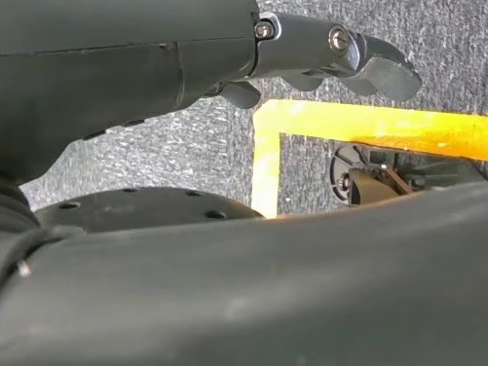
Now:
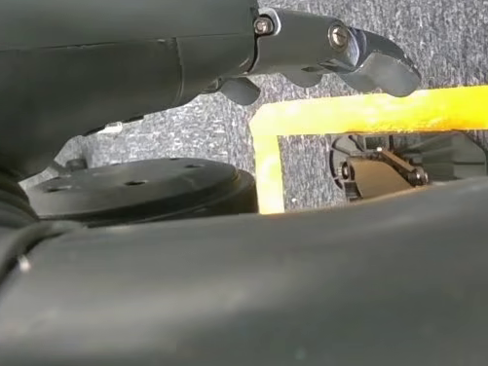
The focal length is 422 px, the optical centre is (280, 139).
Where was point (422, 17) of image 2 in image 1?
[447, 37]
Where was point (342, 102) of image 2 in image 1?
[350, 110]
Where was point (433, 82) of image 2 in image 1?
[448, 105]
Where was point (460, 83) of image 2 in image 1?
[475, 111]
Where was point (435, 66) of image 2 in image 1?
[453, 90]
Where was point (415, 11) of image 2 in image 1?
[440, 30]
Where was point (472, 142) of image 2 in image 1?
[478, 173]
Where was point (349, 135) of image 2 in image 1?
[353, 145]
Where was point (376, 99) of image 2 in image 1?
[386, 114]
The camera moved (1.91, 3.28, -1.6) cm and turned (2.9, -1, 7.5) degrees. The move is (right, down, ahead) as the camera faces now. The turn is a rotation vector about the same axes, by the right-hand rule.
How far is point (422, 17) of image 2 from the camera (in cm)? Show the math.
In image 1: (447, 37)
Lens distortion: small
With the camera's turn undone = (447, 37) rotated by (-2.9, 1, -7.5) degrees = (440, 38)
Disparity in y = 38 - 17 = 21 px
Pixels from centre = 38 - 139 = -101 px
Depth = (focal length · move down - pixels from centre · move ahead) / disparity = (422 · 3.28 - (-101) · (-1.6)) / 21 = (1384.16 - 161.6) / 21 = 1222.56 / 21 = 58.2 cm
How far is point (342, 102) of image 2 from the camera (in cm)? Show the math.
In image 1: (350, 110)
Lens distortion: small
With the camera's turn undone = (350, 110) rotated by (-2.9, 1, -7.5) degrees = (354, 122)
Disparity in y = 122 - 102 = 20 px
Pixels from centre = 122 - 139 = -17 px
Depth = (focal length · move down - pixels from centre · move ahead) / disparity = (422 · 3.28 - (-17) · (-1.6)) / 20 = (1384.16 - 27.2) / 20 = 1356.96 / 20 = 67.8 cm
